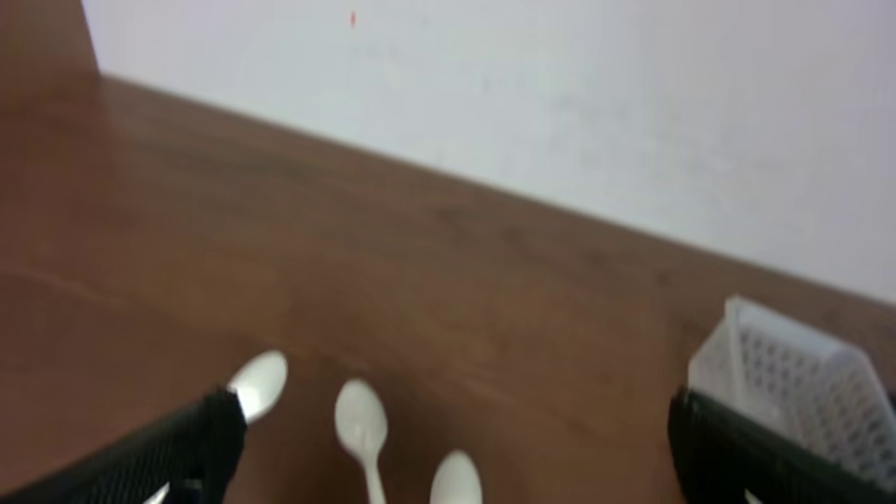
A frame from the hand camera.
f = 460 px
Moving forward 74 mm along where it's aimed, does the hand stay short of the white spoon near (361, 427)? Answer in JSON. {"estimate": true}
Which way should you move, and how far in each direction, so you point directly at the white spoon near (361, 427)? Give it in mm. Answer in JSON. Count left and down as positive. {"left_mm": 66, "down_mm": 193}
